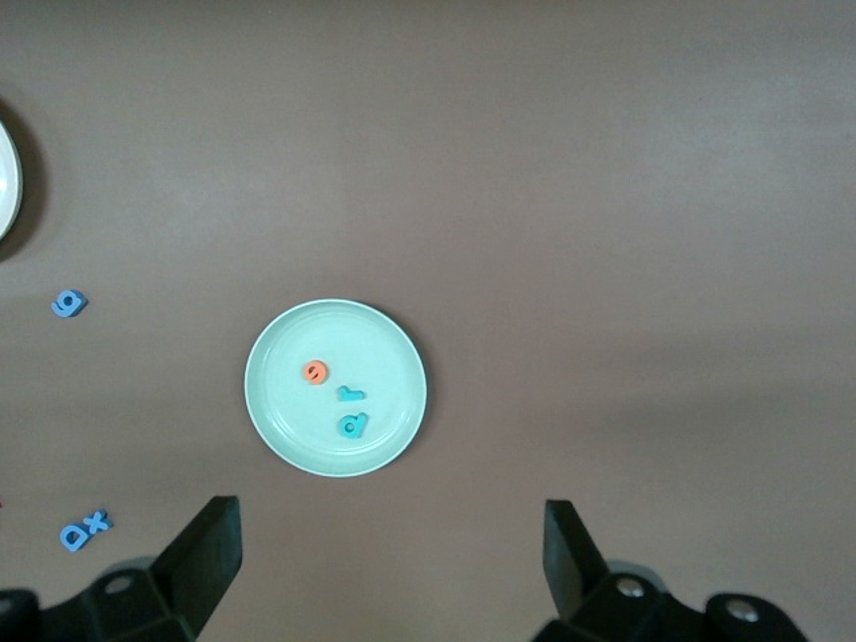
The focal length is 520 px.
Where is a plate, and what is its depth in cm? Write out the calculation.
Pixel: (343, 427)
Edges: (245, 388), (425, 388)
Span in the image = 425 - 245 = 180 px
Actual span ≈ 19.8 cm
Depth = focal length × actual span / span in the image = 520 × 19.8 / 180 = 57.2 cm
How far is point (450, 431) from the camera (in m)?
0.587
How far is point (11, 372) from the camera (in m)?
0.596
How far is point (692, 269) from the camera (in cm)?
55.1
